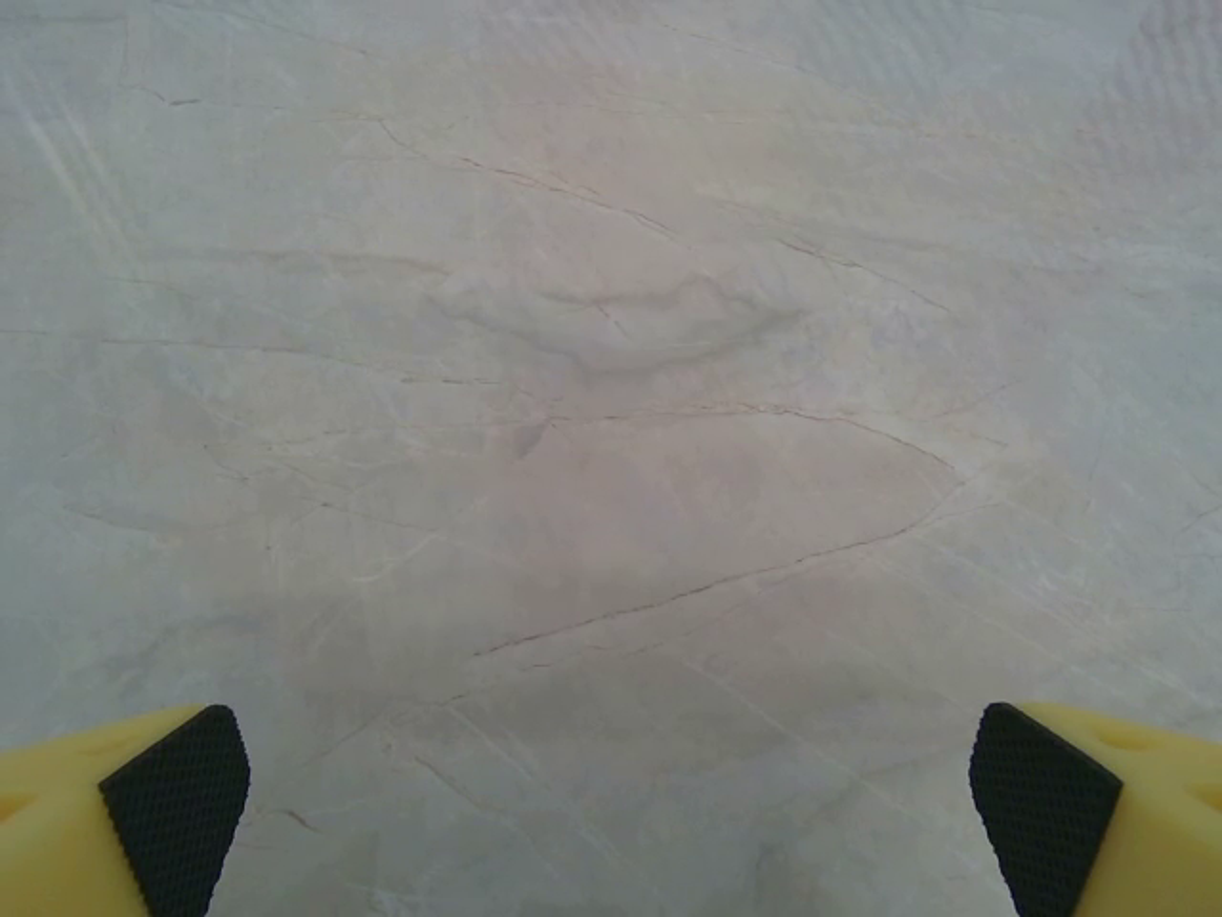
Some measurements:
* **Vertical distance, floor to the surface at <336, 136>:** 0.0 centimeters.
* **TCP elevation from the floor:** 4.4 centimeters.
